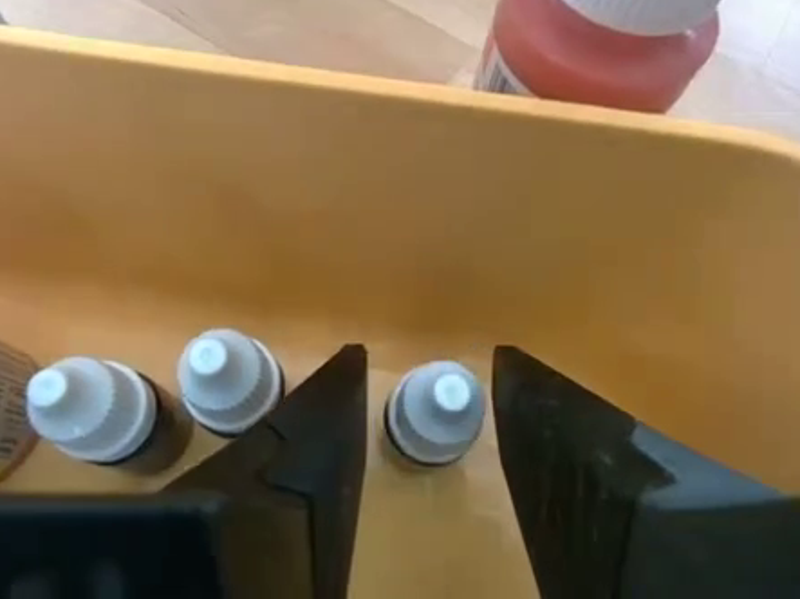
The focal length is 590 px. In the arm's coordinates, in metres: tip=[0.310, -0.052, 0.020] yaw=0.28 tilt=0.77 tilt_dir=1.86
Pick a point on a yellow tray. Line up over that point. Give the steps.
Yellow tray: pixel (120, 195)
Going straight down, the gripper lands at: (441, 372)
Error right in the picture ≈ -0.058 m
Error up in the picture ≈ 0.029 m
Picture right, in the arm's axes = (cos(yaw), sin(yaw)) = (cos(0.28), sin(0.28)) = (0.961, 0.276)
Picture up, in the arm's axes = (-sin(yaw), cos(yaw)) = (-0.276, 0.961)
Move = error right × picture right + error up × picture up = -0.058 × (0.961, 0.276) + 0.029 × (-0.276, 0.961) = (-0.064, 0.012) m
Goal = tip + move = (0.310, -0.052) + (-0.064, 0.012) = (0.246, -0.040) m
Distance to move = √((-0.064)² + 0.012²) = 0.065 m
Lined up before moving (within 0.02 m)? 0.065 ≥ 0.02, so no
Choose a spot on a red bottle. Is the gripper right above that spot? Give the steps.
Red bottle: pixel (605, 27)
Going straight down, the gripper lands at: (441, 372)
Error right in the picture ≈ 0.021 m
Error up in the picture ≈ 0.039 m
Picture right, in the arm's axes = (cos(yaw), sin(yaw)) = (cos(0.28), sin(0.28)) = (0.961, 0.276)
Picture up, in the arm's axes = (-sin(yaw), cos(yaw)) = (-0.276, 0.961)
Move = error right × picture right + error up × picture up = 0.021 × (0.961, 0.276) + 0.039 × (-0.276, 0.961) = (0.009, 0.043) m
Goal = tip + move = (0.310, -0.052) + (0.009, 0.043) = (0.319, -0.009) m
Distance to move = √(0.009² + 0.043²) = 0.044 m
Lined up (within 0.02 m)? 0.044 ≥ 0.02, so no
